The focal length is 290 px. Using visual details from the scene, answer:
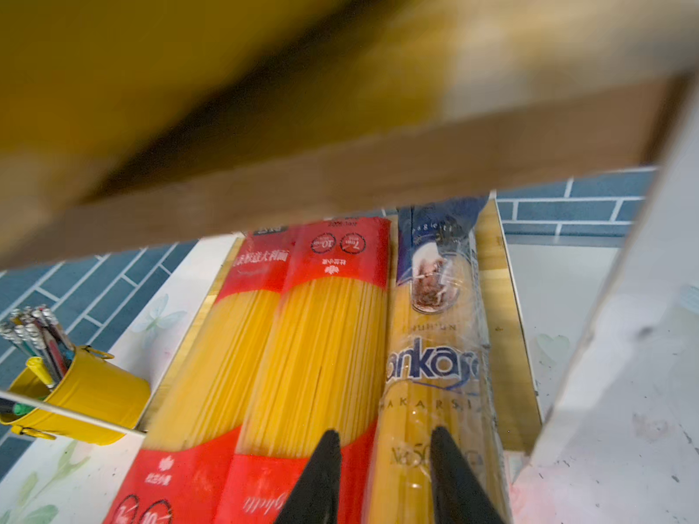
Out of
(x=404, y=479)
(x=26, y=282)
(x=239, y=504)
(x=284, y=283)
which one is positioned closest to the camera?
(x=404, y=479)

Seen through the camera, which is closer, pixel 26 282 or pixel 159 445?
pixel 159 445

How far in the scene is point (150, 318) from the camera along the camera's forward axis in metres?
0.596

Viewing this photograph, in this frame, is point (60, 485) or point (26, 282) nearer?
point (60, 485)

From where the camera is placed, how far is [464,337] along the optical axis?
0.137 m

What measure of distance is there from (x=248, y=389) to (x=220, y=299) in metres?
0.092

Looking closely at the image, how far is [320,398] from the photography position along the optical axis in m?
0.172

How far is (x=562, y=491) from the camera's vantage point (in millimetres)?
246

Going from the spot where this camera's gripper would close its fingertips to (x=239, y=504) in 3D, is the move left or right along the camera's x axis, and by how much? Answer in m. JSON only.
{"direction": "left", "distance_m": 0.064}

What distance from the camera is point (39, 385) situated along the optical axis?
0.395m

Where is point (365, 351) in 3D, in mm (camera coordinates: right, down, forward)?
(11, 54, 189)

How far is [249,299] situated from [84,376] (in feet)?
1.013

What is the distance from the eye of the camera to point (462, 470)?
0.070m

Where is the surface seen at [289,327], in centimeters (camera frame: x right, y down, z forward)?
(-4.1, 4.3, 21.1)

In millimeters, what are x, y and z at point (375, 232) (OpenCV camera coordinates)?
(23, -23, 251)

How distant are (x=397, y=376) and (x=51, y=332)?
446 millimetres

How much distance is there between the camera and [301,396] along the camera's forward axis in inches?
6.95

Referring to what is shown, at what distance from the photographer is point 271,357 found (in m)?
0.201

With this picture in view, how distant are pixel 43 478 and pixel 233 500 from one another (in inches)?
19.67

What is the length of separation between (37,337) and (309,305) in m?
0.353

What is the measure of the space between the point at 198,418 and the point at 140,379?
0.370 metres

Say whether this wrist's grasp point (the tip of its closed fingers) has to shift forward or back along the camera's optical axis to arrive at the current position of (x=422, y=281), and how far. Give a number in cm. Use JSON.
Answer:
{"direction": "forward", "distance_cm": 6.7}

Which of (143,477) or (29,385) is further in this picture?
(29,385)

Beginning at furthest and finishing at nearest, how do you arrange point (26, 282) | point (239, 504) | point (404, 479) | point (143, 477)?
point (26, 282), point (143, 477), point (239, 504), point (404, 479)

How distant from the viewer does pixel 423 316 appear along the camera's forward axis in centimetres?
14.7

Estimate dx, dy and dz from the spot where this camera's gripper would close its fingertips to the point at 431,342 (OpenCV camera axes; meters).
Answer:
(0.030, -0.017, 0.044)

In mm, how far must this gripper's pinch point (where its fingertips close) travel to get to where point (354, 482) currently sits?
75
